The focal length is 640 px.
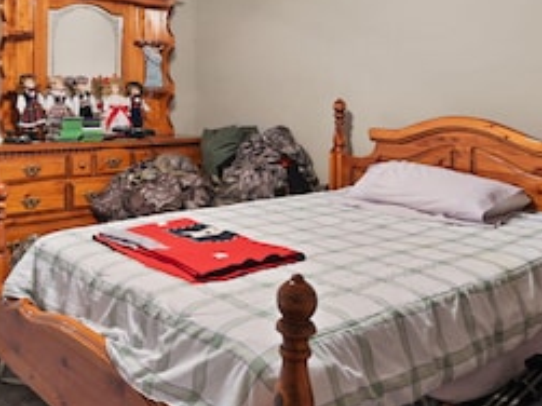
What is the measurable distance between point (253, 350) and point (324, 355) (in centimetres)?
16

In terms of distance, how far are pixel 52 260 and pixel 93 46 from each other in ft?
8.57

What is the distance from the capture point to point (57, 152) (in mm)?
3893

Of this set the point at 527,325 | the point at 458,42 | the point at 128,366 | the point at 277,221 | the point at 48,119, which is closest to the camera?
the point at 128,366

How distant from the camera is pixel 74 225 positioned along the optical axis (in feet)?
13.2

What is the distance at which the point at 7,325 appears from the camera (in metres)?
2.36

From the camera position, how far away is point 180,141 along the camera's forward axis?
4.56 m

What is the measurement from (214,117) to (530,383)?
11.3ft

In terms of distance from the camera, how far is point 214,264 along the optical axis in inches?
75.4

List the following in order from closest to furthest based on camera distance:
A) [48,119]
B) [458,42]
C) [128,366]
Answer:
[128,366], [458,42], [48,119]

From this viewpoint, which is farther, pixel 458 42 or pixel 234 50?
pixel 234 50

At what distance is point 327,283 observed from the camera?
6.05ft

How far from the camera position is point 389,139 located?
12.0 ft

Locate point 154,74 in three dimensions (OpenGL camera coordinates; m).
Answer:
(-0.90, 0.99, -4.74)

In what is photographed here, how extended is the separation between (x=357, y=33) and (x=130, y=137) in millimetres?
1749

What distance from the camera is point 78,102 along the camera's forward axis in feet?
14.1

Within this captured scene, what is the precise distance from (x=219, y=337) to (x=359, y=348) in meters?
0.33

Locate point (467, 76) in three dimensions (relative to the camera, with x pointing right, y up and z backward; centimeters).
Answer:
(103, 68, -343)

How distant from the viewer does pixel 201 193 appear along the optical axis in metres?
4.04

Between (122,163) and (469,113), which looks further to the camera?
(122,163)

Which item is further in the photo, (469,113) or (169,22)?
(169,22)

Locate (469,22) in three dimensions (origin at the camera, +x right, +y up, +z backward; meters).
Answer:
(1.04, 0.96, -3.38)

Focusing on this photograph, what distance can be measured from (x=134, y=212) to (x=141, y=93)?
3.89ft
